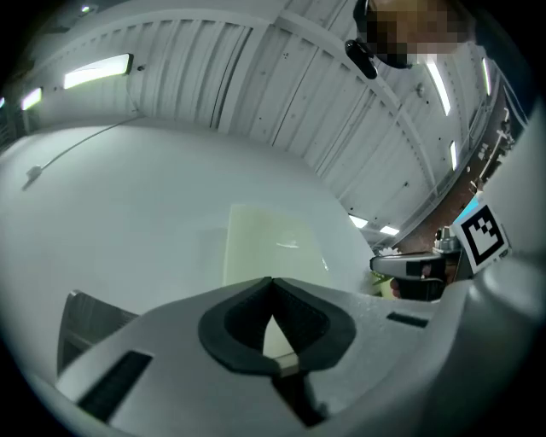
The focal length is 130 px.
camera to pixel column 302, row 102 distance pls
[m]
1.050
What distance separates pixel column 312, row 118 from pixel column 302, row 102 (m)?
0.203
Which one's further back, pixel column 312, row 118 or pixel column 333, row 179?
pixel column 333, row 179
What's the depth of pixel column 368, row 199 in this frame (m)?
2.255
What depth does the camera see pixel column 203, row 107 at (m)?
0.920
